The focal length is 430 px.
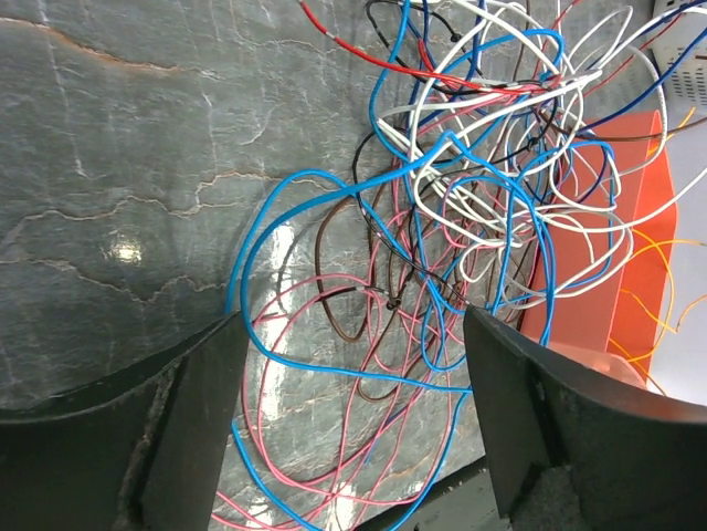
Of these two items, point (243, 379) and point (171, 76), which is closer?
point (171, 76)

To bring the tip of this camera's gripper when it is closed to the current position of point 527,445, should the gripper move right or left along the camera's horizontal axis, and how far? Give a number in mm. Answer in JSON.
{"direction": "right", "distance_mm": 37}

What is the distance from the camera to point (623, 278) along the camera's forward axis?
0.455m

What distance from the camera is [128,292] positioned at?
126 mm

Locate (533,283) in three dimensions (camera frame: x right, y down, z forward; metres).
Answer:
(0.132, 0.013, 0.330)

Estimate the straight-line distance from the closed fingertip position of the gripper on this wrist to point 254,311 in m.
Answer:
0.037

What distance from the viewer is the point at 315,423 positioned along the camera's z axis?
0.183m

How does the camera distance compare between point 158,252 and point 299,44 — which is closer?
point 158,252

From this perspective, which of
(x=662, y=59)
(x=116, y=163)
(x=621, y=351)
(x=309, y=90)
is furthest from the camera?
(x=662, y=59)

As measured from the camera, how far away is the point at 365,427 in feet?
0.680

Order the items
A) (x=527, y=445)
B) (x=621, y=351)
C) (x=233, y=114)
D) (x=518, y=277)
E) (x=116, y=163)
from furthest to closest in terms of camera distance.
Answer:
(x=621, y=351) → (x=518, y=277) → (x=233, y=114) → (x=116, y=163) → (x=527, y=445)

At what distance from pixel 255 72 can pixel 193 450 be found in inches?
4.70

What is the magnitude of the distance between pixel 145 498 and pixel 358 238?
0.131m

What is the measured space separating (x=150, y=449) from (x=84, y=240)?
0.065m

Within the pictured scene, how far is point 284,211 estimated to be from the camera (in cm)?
16.2

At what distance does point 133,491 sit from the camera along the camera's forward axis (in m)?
0.074

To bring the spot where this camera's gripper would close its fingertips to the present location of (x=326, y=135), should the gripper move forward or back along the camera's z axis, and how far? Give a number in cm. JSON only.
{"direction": "forward", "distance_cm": 2.3}

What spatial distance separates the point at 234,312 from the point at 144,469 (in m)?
0.071

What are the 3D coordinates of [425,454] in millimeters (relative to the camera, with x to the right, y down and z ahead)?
(38, 108, 249)

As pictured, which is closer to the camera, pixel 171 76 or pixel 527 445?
pixel 527 445

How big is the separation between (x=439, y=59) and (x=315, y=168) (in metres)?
0.101

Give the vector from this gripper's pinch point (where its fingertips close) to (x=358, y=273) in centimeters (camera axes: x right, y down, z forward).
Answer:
(0.1, -1.6, 4.3)

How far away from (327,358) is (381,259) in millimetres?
52

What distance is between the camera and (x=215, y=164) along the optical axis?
141 millimetres

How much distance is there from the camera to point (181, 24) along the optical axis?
0.422ft

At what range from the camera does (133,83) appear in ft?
0.396

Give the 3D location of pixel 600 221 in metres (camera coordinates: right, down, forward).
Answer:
(0.175, -0.033, 0.313)
